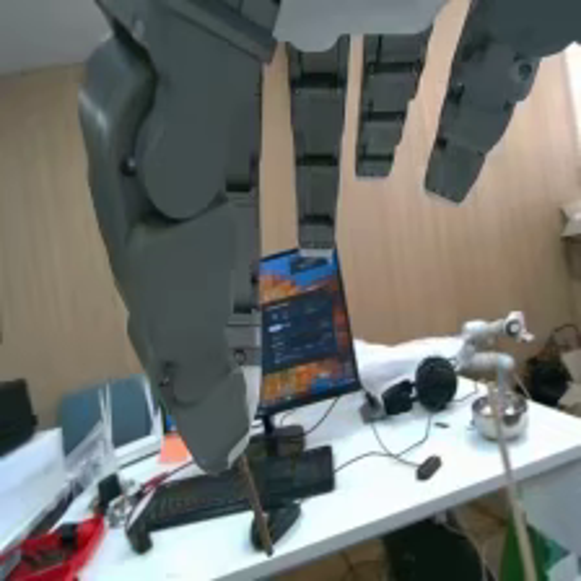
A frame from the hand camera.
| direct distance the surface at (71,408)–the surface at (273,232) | 1.62 m |
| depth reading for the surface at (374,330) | 2.51 m |
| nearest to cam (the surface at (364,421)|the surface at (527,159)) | the surface at (364,421) |
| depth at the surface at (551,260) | 2.72 m |
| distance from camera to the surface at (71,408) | 2.31 m |
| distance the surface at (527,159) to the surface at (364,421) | 2.61 m |
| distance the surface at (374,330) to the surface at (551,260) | 1.48 m |
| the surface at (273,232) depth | 2.63 m |
